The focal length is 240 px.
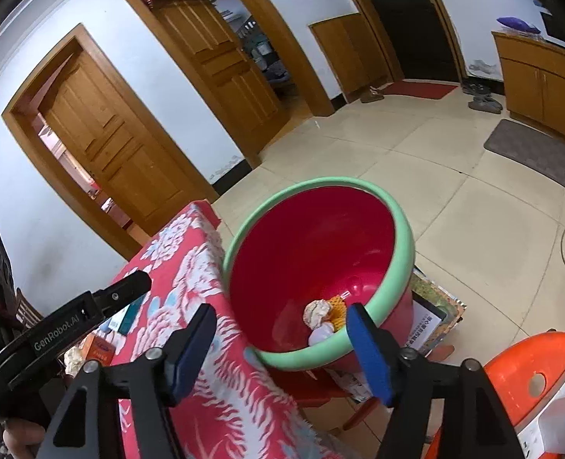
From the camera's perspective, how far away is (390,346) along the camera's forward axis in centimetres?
7.4

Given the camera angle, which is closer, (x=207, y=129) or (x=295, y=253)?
(x=295, y=253)

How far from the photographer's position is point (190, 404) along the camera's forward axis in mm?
157

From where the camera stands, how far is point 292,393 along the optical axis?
0.227 metres

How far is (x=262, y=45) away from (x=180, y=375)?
15.756 ft

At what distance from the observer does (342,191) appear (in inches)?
11.93

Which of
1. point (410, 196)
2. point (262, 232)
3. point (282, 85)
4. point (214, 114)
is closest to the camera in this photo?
point (262, 232)

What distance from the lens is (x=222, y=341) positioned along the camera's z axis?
7.59 inches

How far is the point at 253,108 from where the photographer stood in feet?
6.866

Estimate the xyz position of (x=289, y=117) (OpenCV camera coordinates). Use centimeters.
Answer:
(7.6, -127.3, 247.7)

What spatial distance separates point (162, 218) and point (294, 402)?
2.269 m

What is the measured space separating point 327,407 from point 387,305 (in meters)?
0.568

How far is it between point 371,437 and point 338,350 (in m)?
0.536

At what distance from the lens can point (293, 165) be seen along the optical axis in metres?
1.646

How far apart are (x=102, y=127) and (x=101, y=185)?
0.569m

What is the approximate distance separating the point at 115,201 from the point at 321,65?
2.317 meters

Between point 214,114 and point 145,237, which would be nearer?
point 214,114

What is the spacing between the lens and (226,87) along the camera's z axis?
1823 mm

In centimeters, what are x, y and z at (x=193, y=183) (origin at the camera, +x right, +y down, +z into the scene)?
(-77.3, -40.8, 193.7)

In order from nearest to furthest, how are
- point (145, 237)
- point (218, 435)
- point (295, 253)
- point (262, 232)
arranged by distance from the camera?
1. point (218, 435)
2. point (262, 232)
3. point (295, 253)
4. point (145, 237)

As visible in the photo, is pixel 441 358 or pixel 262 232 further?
pixel 441 358

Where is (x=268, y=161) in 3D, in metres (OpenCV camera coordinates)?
(-0.110, -0.560, 1.905)

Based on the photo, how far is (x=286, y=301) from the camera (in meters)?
0.405
